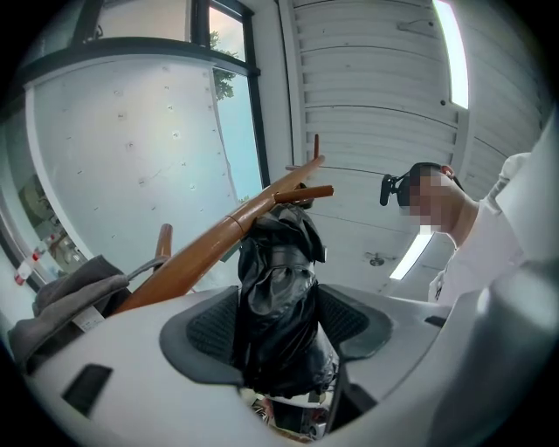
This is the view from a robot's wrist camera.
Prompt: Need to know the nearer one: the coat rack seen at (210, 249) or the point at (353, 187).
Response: coat rack seen at (210, 249)

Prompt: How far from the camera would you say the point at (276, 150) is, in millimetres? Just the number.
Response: 1428

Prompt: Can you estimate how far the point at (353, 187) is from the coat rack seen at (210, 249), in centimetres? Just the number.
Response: 177

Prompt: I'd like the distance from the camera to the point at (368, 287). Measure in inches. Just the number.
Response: 88

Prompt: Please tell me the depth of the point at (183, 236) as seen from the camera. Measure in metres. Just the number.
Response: 0.86

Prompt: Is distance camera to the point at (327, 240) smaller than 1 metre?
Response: No.

